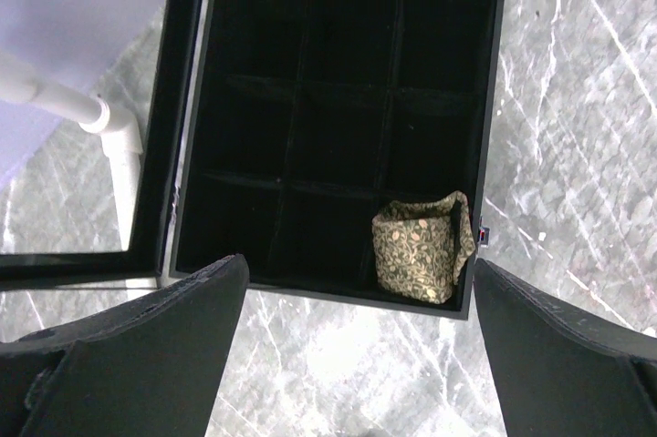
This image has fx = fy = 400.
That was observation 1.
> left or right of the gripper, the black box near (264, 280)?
left
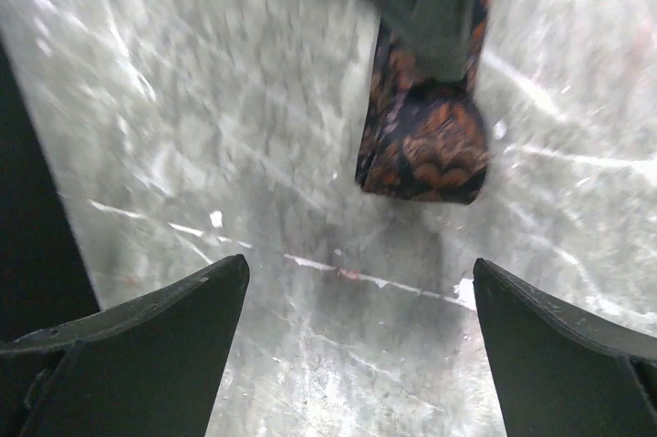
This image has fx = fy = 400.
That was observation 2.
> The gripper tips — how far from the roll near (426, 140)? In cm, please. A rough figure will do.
5 centimetres
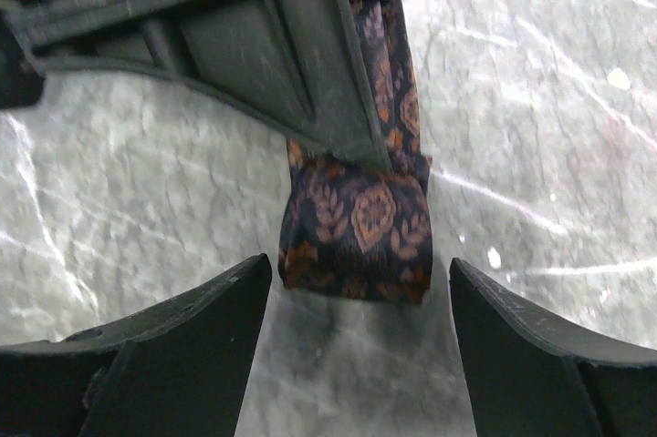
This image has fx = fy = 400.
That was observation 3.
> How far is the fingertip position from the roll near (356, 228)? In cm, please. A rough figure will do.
2 centimetres
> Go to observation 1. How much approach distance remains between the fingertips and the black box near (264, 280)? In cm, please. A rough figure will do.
8 centimetres
